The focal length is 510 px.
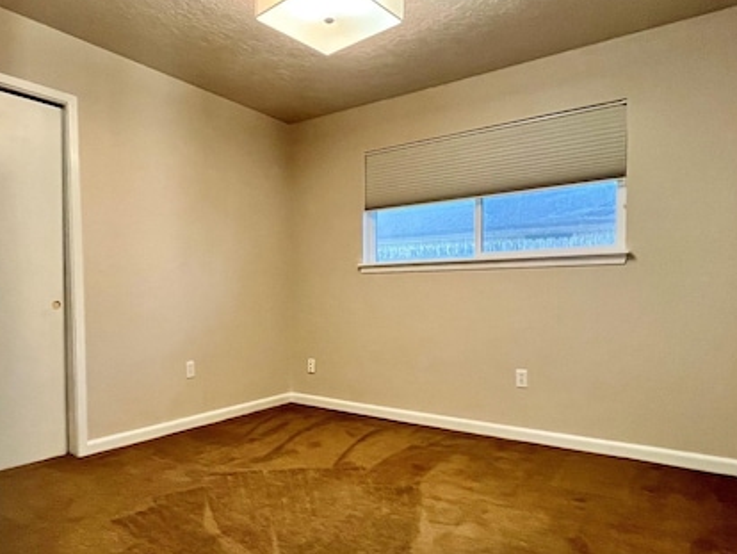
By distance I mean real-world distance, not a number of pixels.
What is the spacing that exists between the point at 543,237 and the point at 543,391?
980 millimetres

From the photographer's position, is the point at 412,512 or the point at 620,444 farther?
the point at 620,444

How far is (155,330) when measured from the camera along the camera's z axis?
329 cm

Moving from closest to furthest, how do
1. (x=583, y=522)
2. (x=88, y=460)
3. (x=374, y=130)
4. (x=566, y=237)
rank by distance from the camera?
(x=583, y=522)
(x=88, y=460)
(x=566, y=237)
(x=374, y=130)

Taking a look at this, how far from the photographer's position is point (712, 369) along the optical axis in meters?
2.81

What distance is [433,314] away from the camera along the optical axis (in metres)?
3.71

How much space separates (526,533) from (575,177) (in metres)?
2.11

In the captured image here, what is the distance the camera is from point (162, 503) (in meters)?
2.19

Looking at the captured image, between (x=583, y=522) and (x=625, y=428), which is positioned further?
(x=625, y=428)

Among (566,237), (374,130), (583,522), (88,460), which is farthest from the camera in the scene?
(374,130)

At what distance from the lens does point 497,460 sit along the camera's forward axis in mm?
2922

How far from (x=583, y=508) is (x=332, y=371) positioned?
2.30 m

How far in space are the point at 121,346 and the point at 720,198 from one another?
3498 mm

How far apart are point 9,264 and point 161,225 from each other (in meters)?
0.96

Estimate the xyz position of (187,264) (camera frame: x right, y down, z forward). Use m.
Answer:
(-1.29, -0.08, 3.53)

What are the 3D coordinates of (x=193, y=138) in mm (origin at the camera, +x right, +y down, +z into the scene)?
(-1261, -979, 3611)

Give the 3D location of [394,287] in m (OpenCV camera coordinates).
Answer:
(0.18, 0.09, 3.89)

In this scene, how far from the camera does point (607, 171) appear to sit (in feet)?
10.3

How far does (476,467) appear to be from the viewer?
9.17ft

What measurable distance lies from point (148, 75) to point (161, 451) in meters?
2.41

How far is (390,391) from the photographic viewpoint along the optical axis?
3.86 meters

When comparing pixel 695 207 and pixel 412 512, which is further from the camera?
pixel 695 207

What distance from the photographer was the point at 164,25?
2796mm
